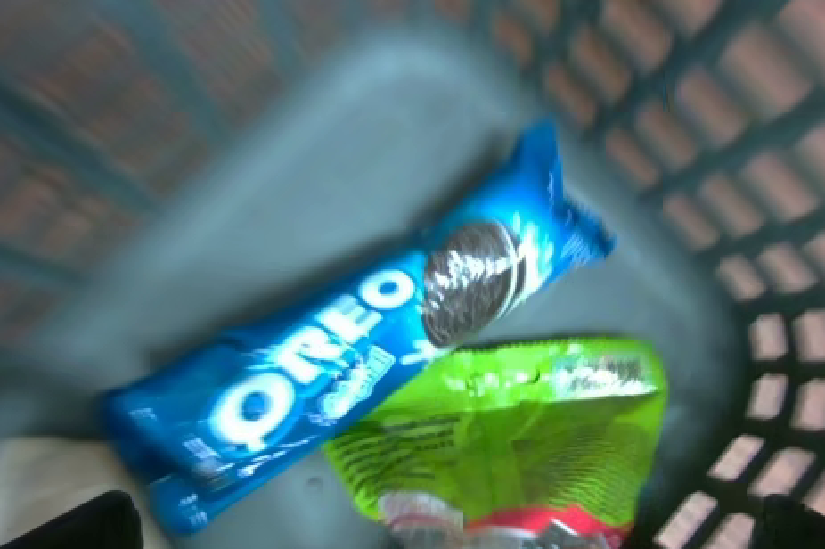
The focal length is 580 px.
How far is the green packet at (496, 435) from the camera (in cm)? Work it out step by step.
True span ≈ 12.7 cm
Edges: (341, 435), (658, 435)
Span in pixels = 658 - 341 = 317 px
Distance from the camera = focal length * true span / span in pixels = 580 * 12.7 / 317 = 23.2 cm
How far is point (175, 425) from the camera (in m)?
0.203
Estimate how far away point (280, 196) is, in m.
0.246
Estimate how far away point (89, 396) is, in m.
0.228
